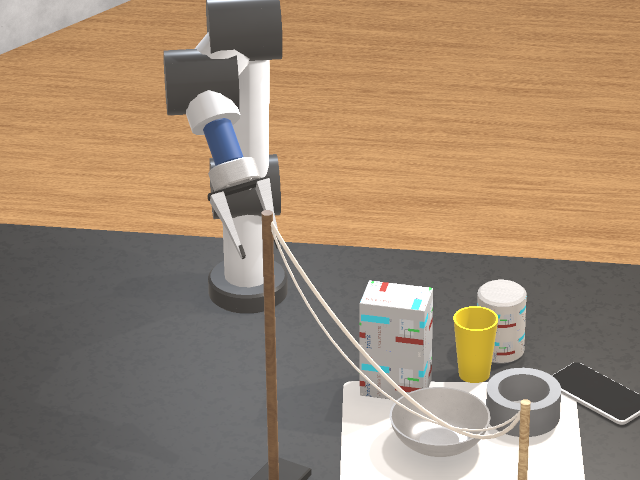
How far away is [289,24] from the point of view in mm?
6217

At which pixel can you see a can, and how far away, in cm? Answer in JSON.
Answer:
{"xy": [508, 317], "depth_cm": 366.7}

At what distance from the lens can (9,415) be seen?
11.849 feet

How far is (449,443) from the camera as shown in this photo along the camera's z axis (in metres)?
3.530

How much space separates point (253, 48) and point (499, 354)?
0.613m

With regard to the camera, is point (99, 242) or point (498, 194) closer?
point (99, 242)

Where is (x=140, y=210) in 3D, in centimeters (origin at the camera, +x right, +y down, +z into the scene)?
(-40.1, -6.6, 542.6)

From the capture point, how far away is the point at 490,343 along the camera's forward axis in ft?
11.918

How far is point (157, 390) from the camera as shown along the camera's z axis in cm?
366.3

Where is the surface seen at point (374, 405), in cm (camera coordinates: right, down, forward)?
(8.1, 24.6, 362.1)

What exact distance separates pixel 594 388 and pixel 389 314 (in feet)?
1.114

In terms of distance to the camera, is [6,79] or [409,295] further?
[6,79]

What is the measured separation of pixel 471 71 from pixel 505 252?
2.792ft

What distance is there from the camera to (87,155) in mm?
5643

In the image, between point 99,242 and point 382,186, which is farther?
point 382,186

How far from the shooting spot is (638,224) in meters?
5.352

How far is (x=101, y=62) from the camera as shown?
238.05 inches

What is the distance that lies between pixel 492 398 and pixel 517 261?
46.6 centimetres
